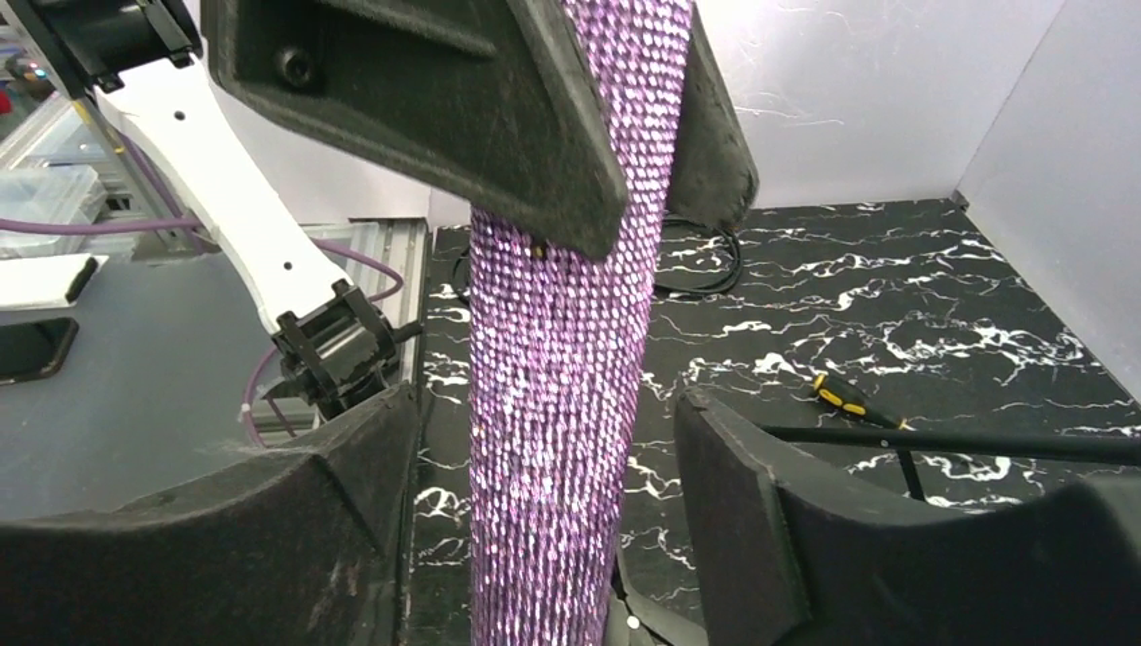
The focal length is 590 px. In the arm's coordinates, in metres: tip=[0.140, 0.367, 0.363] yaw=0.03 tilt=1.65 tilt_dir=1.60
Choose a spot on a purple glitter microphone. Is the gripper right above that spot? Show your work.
Purple glitter microphone: pixel (560, 306)
Spot straight below the gripper: (540, 397)
Gap right in the image: about 0.006 m
Gap up in the image: about -0.012 m (measured in the arm's xy plane; from this camera angle, the point appears above the landing spot)
Image right, in the arm's axes = (cos(yaw), sin(yaw)) = (cos(0.03), sin(0.03)) = (1.000, 0.030)
Image up, in the arm's axes = (-sin(yaw), cos(yaw)) = (-0.030, 1.000)
Move = gap right * image right + gap up * image up = 0.006 * (1.000, 0.030) + (-0.012) * (-0.030, 1.000) = (0.006, -0.012) m
New position = tip + move = (0.140, 0.367) + (0.006, -0.012) = (0.146, 0.355) m
Length of the move = sqrt(0.006^2 + (-0.012)^2) = 0.013 m
Lined up (within 0.02 m)? 0.013 < 0.02, so yes
